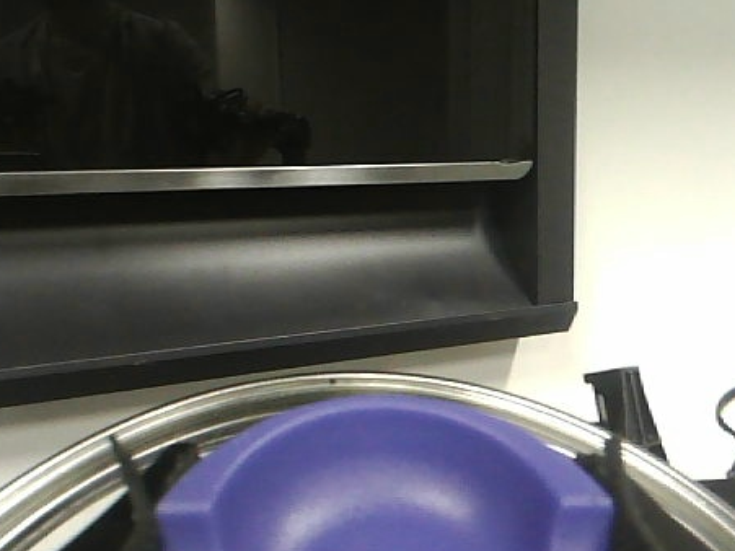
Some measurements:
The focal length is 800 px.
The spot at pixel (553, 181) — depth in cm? Its depth is about 57.5 centimetres.
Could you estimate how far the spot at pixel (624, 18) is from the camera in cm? Estimated at 67.5 centimetres.
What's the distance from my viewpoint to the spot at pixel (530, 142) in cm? About 56.9 centimetres.
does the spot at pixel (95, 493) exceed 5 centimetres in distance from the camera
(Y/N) Y
